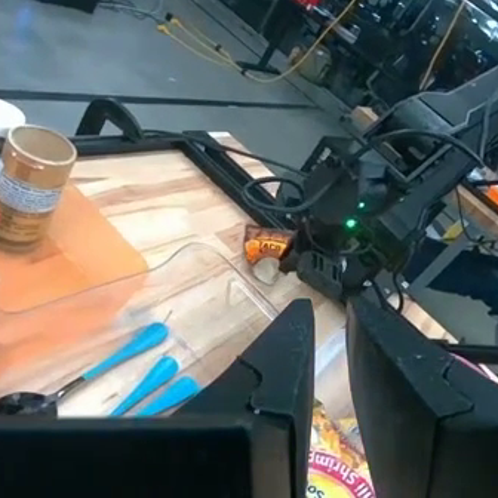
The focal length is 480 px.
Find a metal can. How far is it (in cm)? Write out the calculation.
Pixel: (40, 154)
Opposite edges: (7, 248), (47, 129)
Size in the image = √((47 - 7)² + (248 - 129)²) = 126 px
Real size ≈ 12.2 cm
Distance = focal length × real size / size in the image = 480 × 12.2 / 126 = 46.5 cm
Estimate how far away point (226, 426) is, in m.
0.04
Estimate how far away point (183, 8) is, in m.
5.05
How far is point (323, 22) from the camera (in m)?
4.72
